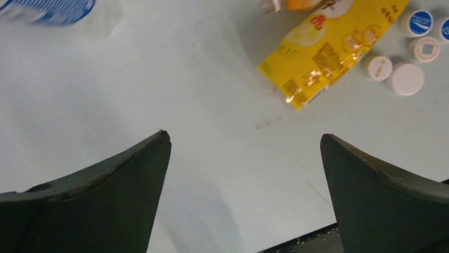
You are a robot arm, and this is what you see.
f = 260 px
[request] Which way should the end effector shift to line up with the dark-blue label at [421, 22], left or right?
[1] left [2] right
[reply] [2] right
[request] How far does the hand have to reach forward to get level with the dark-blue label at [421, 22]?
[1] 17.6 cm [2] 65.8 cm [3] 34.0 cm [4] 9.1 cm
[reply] [1] 17.6 cm
